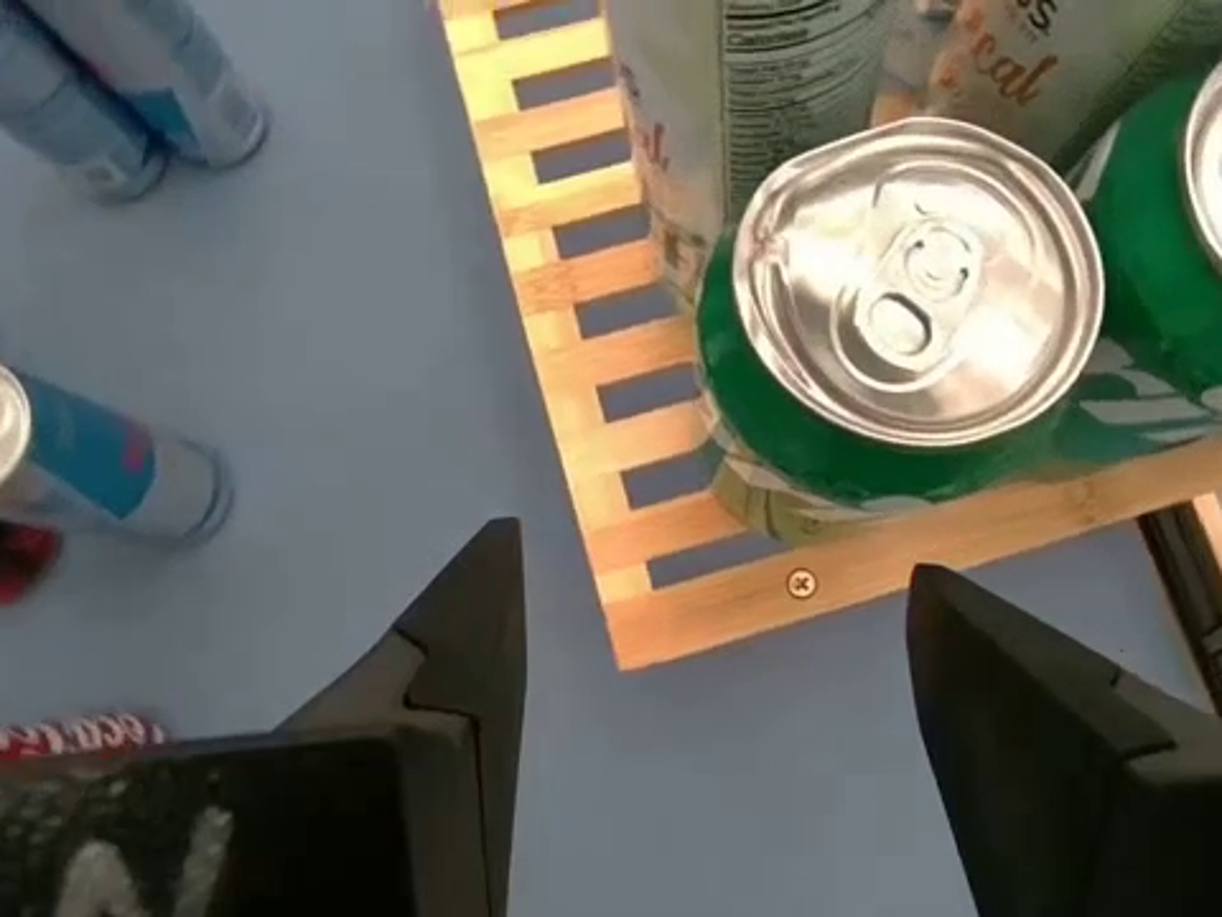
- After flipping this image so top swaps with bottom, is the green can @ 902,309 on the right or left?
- right
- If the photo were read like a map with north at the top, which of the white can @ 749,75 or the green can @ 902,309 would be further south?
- the green can
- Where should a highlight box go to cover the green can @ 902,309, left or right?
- right
